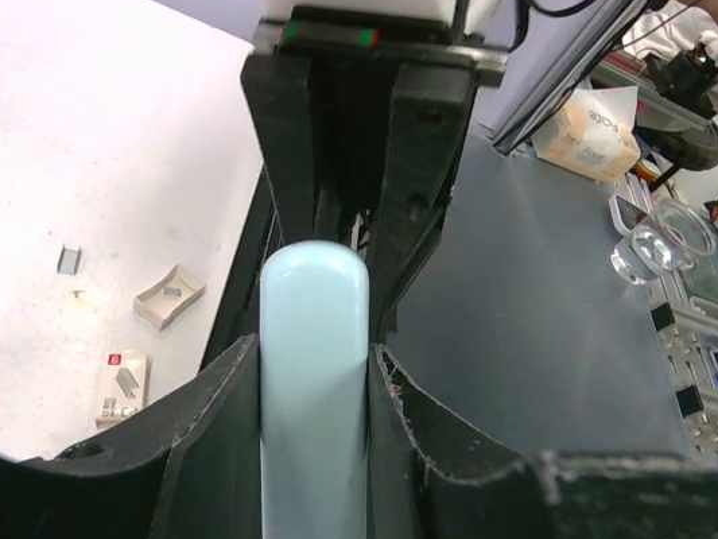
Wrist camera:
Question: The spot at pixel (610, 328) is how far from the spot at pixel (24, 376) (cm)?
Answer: About 61.8 cm, straight-line.

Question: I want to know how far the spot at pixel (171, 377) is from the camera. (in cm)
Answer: Roughly 39.1 cm.

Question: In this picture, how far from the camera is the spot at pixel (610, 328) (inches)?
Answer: Estimated at 25.8 in.

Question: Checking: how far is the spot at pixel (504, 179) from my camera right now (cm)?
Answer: That's 74.0 cm.

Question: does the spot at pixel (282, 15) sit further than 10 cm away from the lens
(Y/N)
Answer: Y.

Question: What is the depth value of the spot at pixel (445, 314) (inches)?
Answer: Estimated at 21.7 in.

